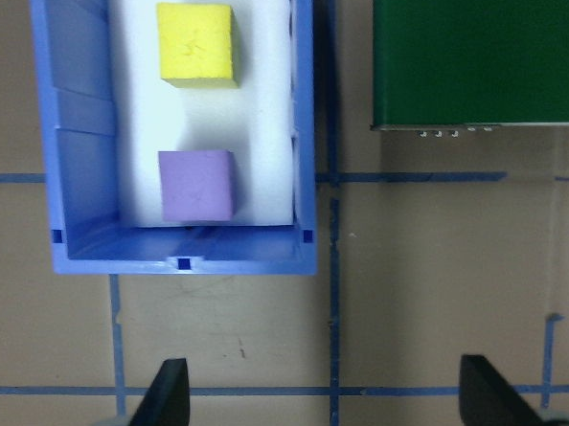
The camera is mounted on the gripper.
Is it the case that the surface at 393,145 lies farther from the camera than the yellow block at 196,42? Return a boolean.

true

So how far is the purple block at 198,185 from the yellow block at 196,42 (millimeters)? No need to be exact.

117 mm

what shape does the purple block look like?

roughly a cube

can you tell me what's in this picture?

it's a view from above of a blue bin with a couple of colored blocks in it, next to part of a dark green object, on a brownish surface marked with blue lines, with dark gripper tips at the bottom.

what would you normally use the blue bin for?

holding or storing things

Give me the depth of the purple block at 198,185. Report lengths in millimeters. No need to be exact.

378 mm

